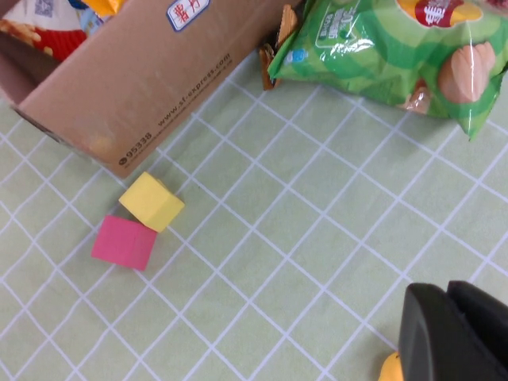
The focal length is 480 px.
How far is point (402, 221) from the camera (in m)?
0.39
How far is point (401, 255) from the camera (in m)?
0.38
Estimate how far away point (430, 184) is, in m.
0.40
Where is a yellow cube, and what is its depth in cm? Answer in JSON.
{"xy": [148, 200], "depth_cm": 41.1}
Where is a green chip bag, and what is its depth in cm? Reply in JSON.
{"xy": [431, 57], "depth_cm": 36.9}
